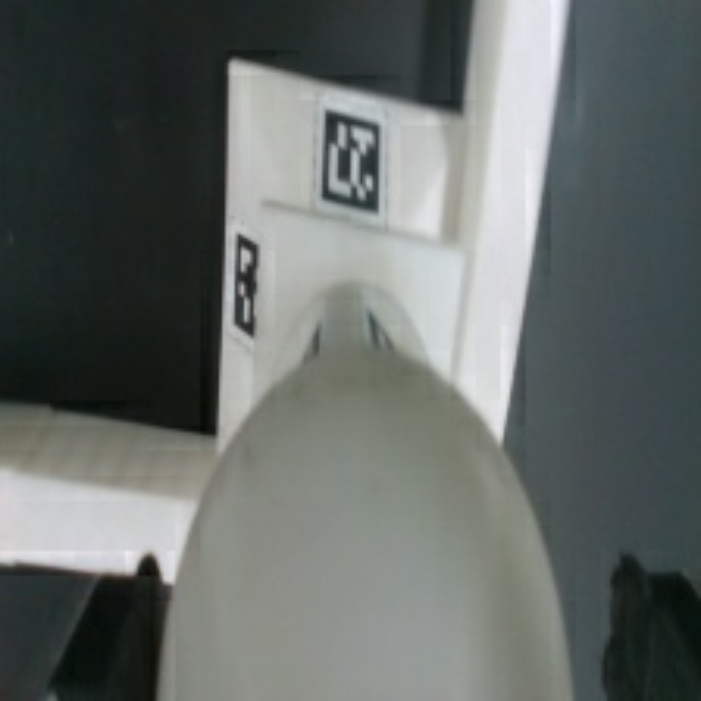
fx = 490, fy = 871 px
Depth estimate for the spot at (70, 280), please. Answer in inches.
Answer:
~7.4 in
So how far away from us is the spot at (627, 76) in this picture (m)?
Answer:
~0.196 m
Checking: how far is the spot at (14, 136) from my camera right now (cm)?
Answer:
~17.5 cm
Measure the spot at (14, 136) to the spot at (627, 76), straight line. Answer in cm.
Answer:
~23.0 cm
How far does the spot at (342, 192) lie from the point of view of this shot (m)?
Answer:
~0.169 m
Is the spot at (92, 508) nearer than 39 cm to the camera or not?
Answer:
yes
